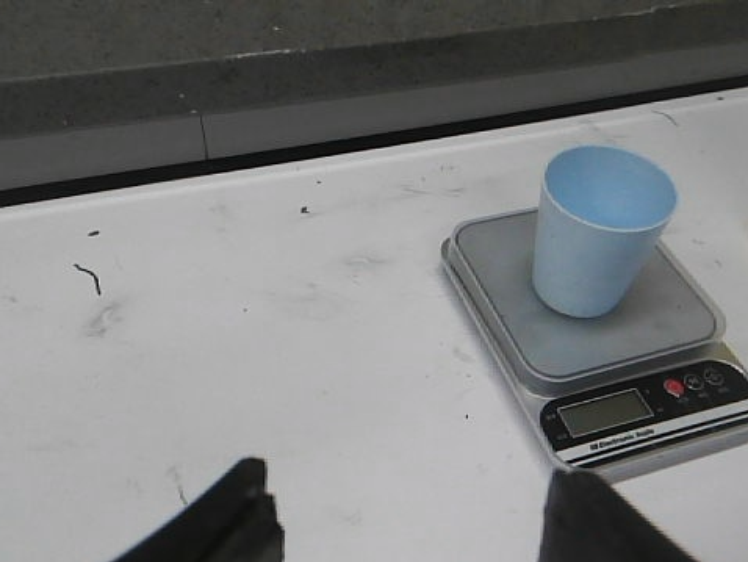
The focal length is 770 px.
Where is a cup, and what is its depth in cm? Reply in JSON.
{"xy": [607, 199], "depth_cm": 46.0}
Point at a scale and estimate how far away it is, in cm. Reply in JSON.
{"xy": [636, 390], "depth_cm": 46.1}
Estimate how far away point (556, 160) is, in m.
0.437
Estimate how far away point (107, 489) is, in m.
0.412
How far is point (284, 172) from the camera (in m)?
0.603
